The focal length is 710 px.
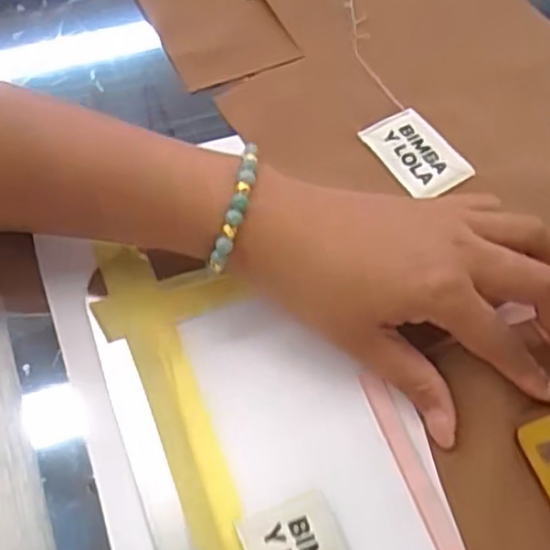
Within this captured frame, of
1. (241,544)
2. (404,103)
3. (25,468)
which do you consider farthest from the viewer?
(404,103)

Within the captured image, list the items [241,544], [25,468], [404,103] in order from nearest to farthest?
[241,544] < [25,468] < [404,103]

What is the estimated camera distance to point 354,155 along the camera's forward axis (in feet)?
1.34

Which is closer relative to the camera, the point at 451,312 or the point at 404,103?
the point at 451,312

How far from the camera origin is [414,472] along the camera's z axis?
31.7 cm

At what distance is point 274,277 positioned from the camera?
0.31m

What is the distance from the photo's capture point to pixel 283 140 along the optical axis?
41.6 cm

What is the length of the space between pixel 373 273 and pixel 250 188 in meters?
0.06

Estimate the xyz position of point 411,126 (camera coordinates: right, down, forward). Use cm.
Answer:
(7.8, -8.5, 40.9)

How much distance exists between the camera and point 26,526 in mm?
314

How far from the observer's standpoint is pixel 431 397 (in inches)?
12.48

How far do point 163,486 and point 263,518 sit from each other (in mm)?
60

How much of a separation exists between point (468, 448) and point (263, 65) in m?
0.25

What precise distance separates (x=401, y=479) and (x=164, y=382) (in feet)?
0.38

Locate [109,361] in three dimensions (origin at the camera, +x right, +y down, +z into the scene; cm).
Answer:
(-8.0, 4.2, 34.0)

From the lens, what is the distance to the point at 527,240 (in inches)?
12.65

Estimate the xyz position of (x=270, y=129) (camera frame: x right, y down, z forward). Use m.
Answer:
(-0.002, -0.086, 0.418)

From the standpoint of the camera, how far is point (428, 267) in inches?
11.80

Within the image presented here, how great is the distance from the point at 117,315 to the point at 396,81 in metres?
0.22

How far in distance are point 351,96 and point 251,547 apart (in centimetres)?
25.5

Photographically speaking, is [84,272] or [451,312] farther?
[84,272]

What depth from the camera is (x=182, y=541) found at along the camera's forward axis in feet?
1.08

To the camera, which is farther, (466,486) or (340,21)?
(340,21)
